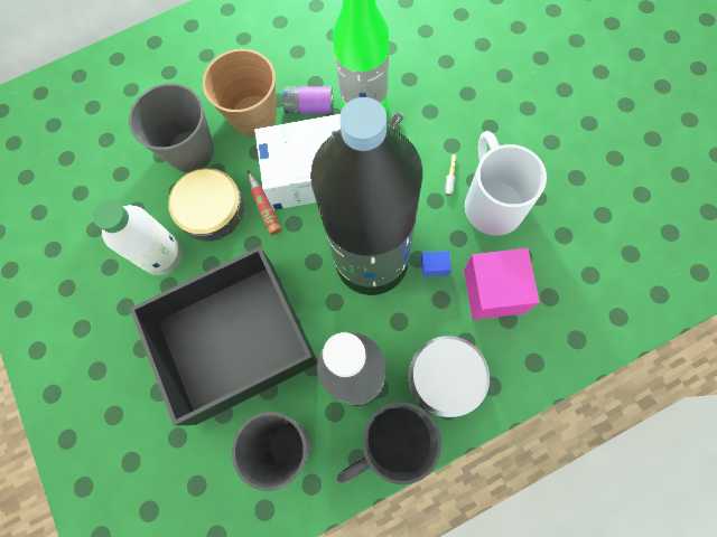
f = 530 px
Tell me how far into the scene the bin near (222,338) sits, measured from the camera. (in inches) 24.3
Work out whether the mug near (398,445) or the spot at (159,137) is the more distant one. spot at (159,137)
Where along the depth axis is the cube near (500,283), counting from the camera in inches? 22.2
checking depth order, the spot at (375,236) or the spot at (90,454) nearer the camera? spot at (375,236)
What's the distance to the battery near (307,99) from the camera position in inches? 26.3
